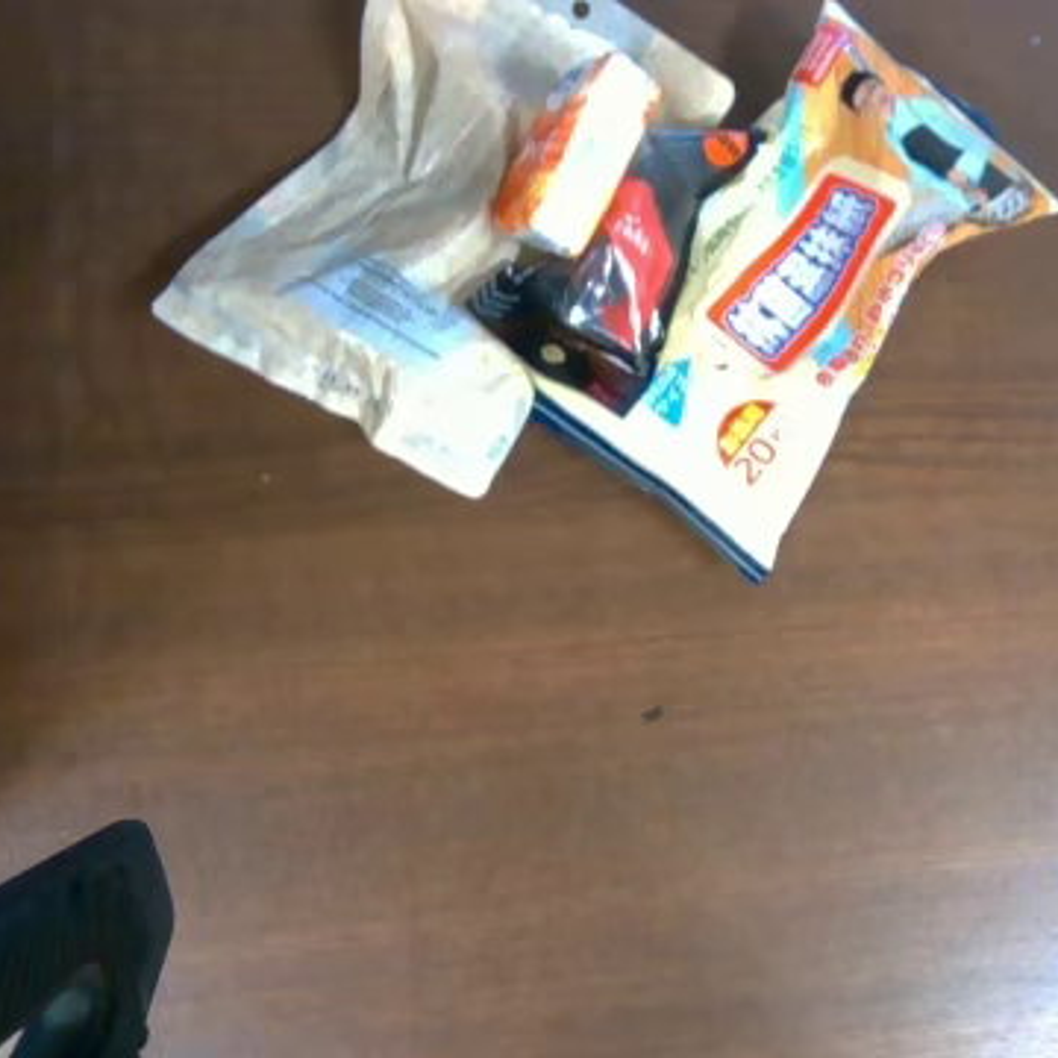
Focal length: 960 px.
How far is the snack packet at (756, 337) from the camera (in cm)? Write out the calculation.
Real span: about 20.0 cm
Endpoints: (639, 483), (947, 101)
Apparent span = sqrt((947 - 639)^2 + (483 - 101)^2) = 491 px
Depth = focal length * real span / apparent span = 960 * 20.0 / 491 = 39.1 cm
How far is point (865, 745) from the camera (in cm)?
40.5
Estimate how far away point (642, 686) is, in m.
0.401
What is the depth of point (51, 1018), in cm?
8.1
